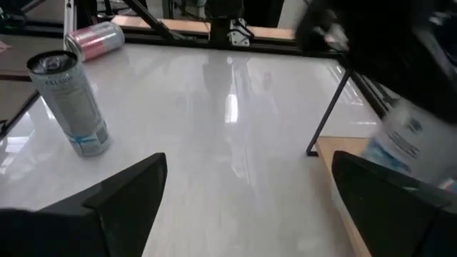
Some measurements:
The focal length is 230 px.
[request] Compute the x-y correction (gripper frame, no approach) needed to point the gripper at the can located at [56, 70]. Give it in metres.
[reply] left 0.216 metres / up 0.024 metres
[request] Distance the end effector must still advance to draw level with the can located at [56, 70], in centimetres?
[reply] 18.5 centimetres
